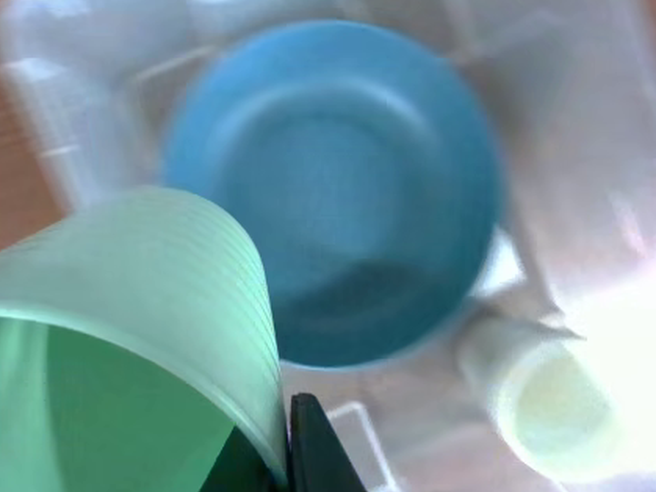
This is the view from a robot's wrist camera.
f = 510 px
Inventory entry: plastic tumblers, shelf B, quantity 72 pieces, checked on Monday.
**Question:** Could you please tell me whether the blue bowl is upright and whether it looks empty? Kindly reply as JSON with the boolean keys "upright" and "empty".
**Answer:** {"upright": true, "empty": true}

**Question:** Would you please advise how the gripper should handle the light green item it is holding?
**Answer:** Please keep a gentle but steady hold on its thin wall so that it doesn't slip or bend.

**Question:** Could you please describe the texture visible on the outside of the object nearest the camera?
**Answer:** Fine parallel ridges or lines

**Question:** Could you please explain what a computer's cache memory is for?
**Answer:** Cache memory keeps frequently used data close to the processor so that it can be reached more quickly.

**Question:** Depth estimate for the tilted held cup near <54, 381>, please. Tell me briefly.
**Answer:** That's 130 millimeters.

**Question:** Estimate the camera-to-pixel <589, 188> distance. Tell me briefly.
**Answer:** I'd say 394 millimeters.

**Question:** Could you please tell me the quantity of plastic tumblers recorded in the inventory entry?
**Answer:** 72 pieces

